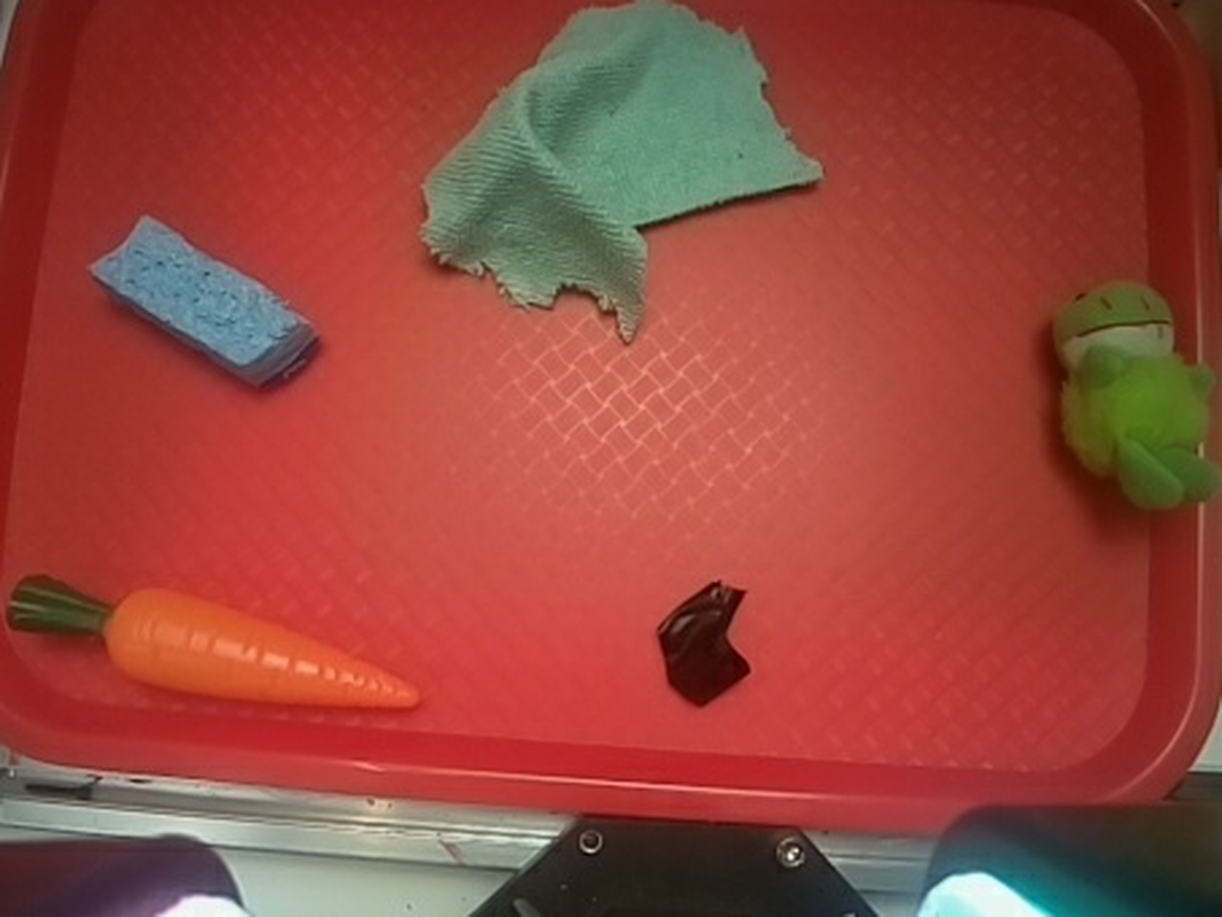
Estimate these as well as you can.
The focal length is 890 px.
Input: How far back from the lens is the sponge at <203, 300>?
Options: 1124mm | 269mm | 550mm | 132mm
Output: 269mm
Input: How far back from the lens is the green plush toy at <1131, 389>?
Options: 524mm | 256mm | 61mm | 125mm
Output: 256mm
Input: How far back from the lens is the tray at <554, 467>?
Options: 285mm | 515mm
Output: 285mm
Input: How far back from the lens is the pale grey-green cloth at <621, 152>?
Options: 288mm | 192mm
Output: 288mm
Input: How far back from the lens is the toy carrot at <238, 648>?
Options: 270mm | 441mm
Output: 270mm
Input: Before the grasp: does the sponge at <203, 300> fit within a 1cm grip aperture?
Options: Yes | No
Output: No
